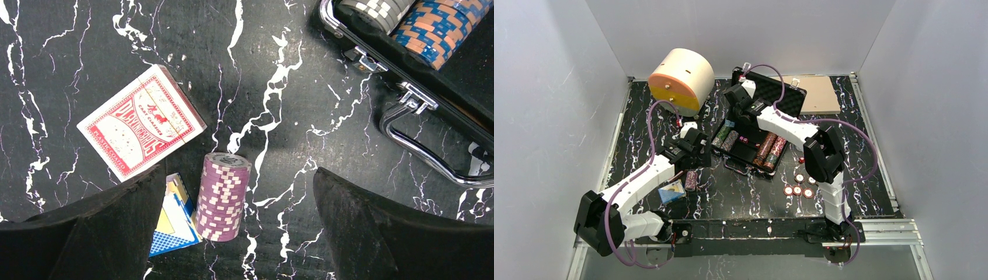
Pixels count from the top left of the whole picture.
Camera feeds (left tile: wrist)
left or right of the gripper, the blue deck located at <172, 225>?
Left.
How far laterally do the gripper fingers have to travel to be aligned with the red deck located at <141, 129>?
Left by 8.2 cm.
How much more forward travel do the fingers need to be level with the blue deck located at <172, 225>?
Approx. 0.6 cm.
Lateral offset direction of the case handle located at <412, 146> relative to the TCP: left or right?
Right.
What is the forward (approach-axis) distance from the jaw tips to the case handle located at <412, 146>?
Approx. 5.2 cm.
